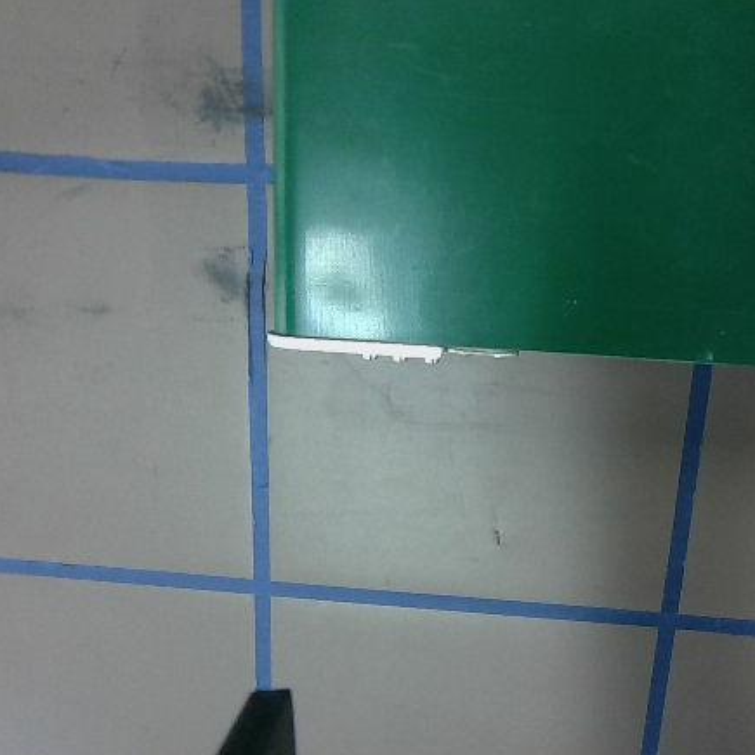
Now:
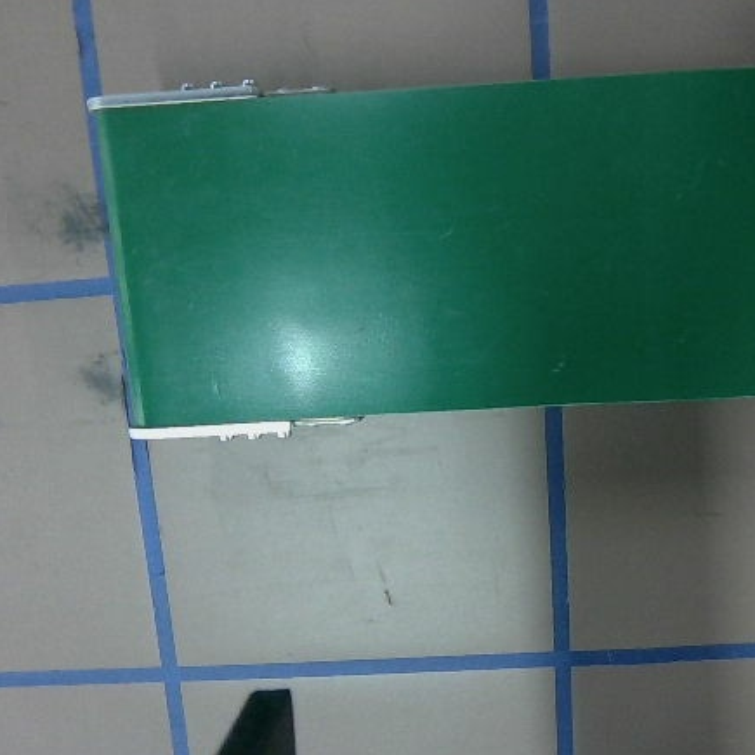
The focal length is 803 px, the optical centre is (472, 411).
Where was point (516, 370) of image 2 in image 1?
[697, 321]
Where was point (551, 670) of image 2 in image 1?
[651, 630]
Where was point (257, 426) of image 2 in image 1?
[406, 348]
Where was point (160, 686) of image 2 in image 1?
[249, 598]
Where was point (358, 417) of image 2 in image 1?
[514, 351]
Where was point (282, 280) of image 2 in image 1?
[456, 191]
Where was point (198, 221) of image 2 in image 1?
[374, 114]
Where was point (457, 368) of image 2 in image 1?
[633, 311]
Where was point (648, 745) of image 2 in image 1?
[740, 716]
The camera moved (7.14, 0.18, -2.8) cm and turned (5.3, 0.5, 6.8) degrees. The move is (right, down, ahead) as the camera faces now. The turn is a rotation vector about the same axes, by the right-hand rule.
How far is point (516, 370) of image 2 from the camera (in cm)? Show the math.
Same point in image 1: (697, 321)
Lens distortion: small
Corrected for the turn = (697, 321) rotated by (-5.3, -0.5, -6.8) degrees = (680, 370)
Disparity in x = 680 - 516 = 164 px
Pixels from centre = 680 - 472 = 208 px
Depth = (focal length * move right - pixels from centre * move ahead) / disparity = (803 * 7.14 - 208 * (-2.8)) / 164 = (5733.42 - (-582.4)) / 164 = 6315.82 / 164 = 38.5 cm
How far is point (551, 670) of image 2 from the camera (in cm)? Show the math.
Same point in image 1: (651, 630)
Lens distortion: small
Corrected for the turn = (651, 630) rotated by (-5.3, -0.5, -6.8) degrees = (679, 688)
Disparity in x = 679 - 551 = 128 px
Pixels from centre = 679 - 472 = 207 px
Depth = (focal length * move right - pixels from centre * move ahead) / disparity = (803 * 7.14 - 207 * (-2.8)) / 128 = (5733.42 - (-579.6)) / 128 = 6313.02 / 128 = 49.3 cm
